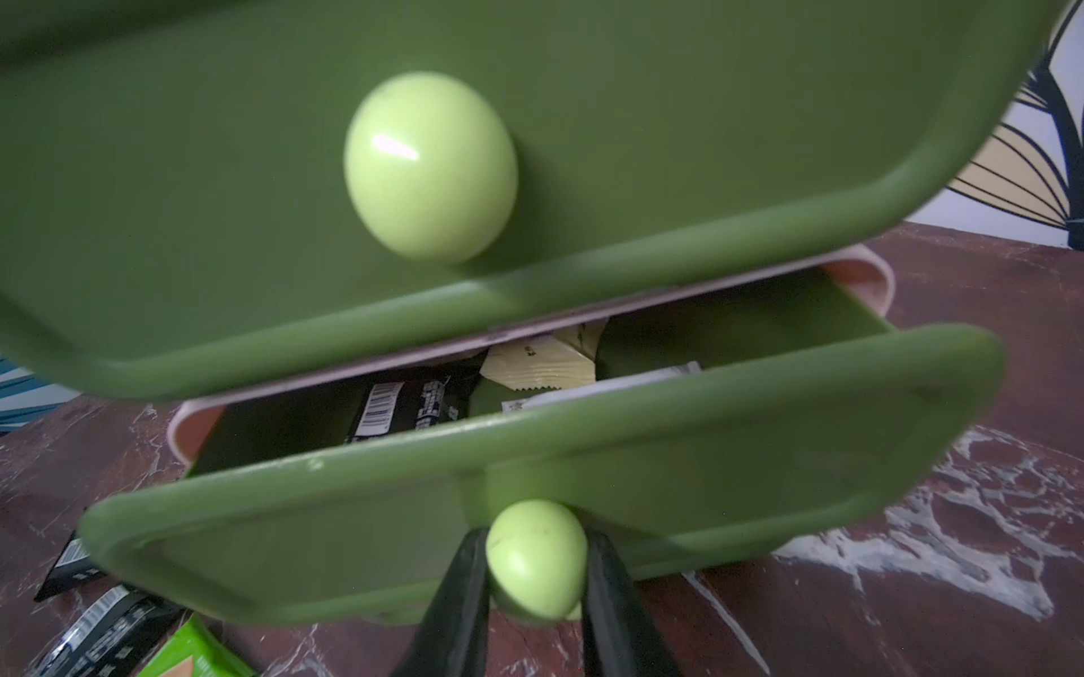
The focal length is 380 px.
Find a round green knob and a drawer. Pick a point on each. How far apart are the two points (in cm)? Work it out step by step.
Round green knob: pixel (431, 153), depth ≈ 5.0 cm
Drawer: pixel (728, 459), depth ≈ 8.6 cm
Difference in the image plane ≈ 7.6 cm
Depth difference = 8.6 - 5.0 = 3.6 cm
Total distance = √(difference in the image plane² + depth difference²) = √(7.6² + 3.6²) = 8.4 cm
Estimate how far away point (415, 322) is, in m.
0.080
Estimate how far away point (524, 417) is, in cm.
7.5
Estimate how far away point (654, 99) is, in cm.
6.1
